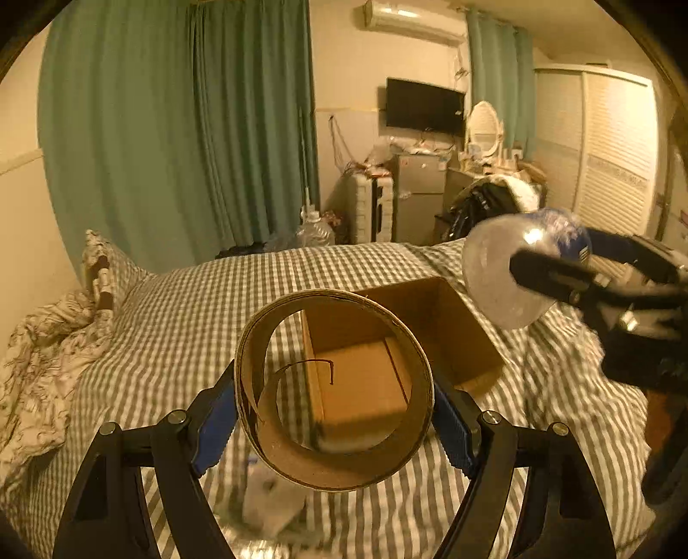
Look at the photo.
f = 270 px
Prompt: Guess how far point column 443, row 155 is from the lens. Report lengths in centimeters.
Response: Estimated at 168.3 centimeters.

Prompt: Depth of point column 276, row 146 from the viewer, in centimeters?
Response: Roughly 187.1 centimeters.

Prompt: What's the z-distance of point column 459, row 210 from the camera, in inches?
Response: I'd estimate 52.9 inches.

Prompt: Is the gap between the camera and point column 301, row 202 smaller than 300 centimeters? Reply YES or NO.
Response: YES

